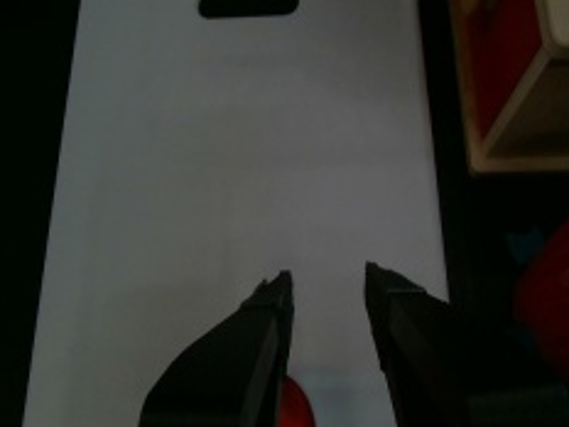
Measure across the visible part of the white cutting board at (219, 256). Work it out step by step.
Actual span ≈ 25.0 cm
Edge pixels: (49, 235), (448, 285)
Apparent span = √((448 − 49)² + (285 − 235)²) = 402 px
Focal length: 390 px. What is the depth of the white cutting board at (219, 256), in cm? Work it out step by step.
Depth = focal length × actual span / apparent span = 390 × 25.0 / 402 = 24.3 cm
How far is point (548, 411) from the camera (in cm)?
7.1
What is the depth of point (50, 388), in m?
0.22
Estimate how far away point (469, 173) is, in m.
0.25
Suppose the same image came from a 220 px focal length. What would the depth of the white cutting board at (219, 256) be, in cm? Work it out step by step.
Depth = focal length × actual span / apparent span = 220 × 25.0 / 402 = 13.7 cm
